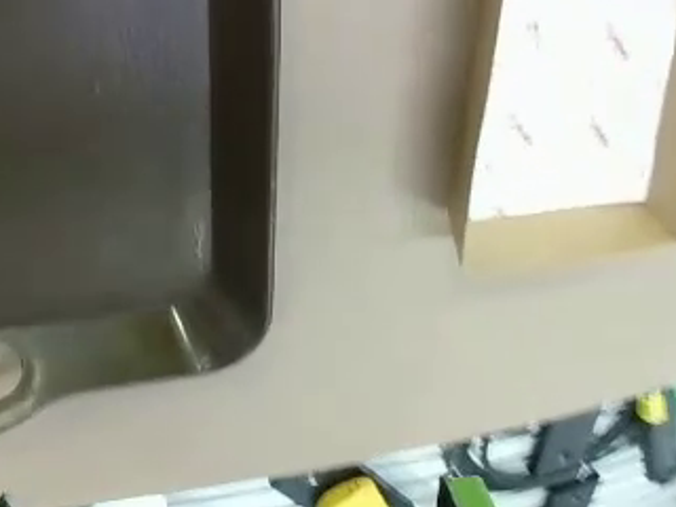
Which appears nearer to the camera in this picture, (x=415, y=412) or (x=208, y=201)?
(x=208, y=201)

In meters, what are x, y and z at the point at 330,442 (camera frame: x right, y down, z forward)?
(-0.003, 0.098, 0.392)

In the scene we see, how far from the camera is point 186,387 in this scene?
341 mm

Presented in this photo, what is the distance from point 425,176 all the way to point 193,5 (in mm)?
125

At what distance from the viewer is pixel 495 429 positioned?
1.423 ft

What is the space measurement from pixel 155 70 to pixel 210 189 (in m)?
0.053

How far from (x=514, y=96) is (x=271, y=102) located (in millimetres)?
118

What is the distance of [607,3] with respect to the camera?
310mm

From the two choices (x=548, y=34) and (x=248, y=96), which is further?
(x=548, y=34)

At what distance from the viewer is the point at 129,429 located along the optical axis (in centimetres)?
34.3

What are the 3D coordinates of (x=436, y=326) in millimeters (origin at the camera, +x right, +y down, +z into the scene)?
(49, 35, 373)

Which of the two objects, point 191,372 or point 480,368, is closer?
point 191,372

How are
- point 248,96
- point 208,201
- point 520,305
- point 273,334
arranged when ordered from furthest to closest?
point 520,305
point 273,334
point 208,201
point 248,96

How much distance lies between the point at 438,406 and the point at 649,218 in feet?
0.489

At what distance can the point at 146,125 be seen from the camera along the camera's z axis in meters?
0.267

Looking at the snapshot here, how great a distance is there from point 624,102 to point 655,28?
1.52 inches

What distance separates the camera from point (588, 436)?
2.391ft

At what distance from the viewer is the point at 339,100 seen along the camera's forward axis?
293mm

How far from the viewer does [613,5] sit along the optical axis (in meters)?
0.311

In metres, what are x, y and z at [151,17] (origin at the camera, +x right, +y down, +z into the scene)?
(-0.062, -0.081, 0.248)

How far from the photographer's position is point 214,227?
0.298 metres

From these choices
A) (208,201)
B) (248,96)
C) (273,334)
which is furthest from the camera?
(273,334)

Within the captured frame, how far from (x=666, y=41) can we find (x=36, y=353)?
0.315 m
